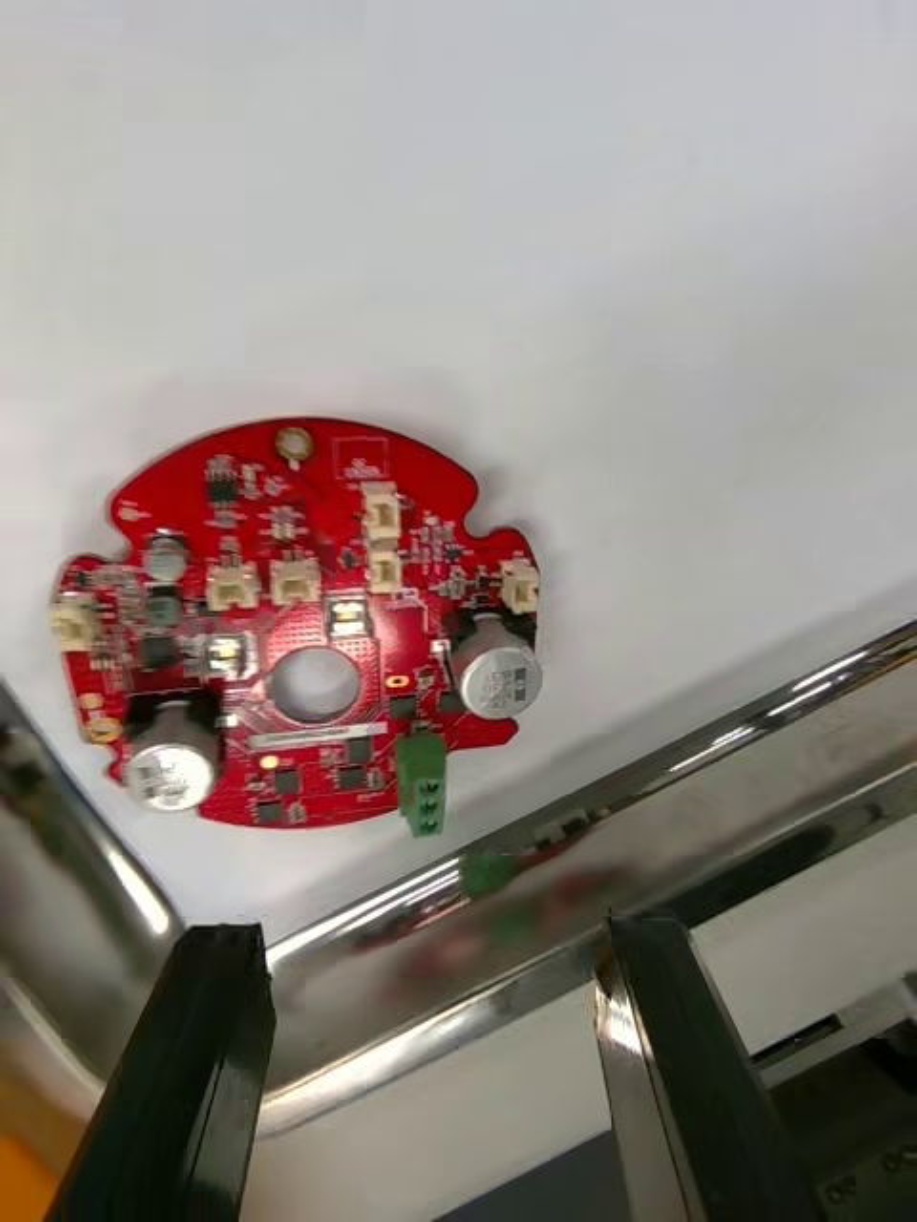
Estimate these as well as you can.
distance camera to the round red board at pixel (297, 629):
14.5 centimetres
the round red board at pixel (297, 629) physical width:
8.9 centimetres
